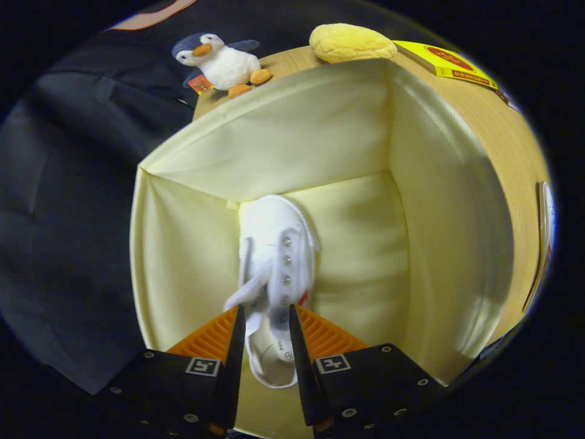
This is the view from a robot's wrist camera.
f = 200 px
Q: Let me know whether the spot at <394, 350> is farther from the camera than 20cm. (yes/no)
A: no
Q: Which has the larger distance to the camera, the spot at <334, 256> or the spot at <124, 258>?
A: the spot at <124, 258>
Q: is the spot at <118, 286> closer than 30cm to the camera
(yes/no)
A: no
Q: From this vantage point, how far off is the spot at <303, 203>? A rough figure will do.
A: 26cm
